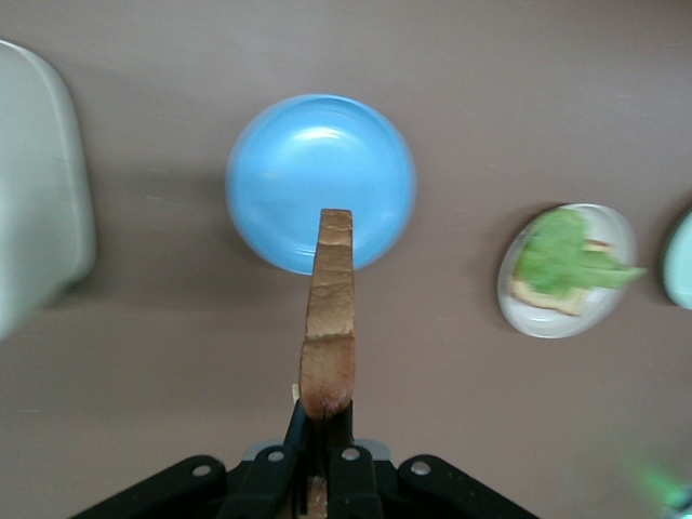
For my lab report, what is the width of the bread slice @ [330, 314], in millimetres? 19 mm
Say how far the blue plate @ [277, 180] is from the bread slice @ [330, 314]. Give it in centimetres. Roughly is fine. 33 cm
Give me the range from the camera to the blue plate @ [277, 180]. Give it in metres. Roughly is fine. 0.46 m
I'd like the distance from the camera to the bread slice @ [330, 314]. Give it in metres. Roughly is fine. 0.16 m
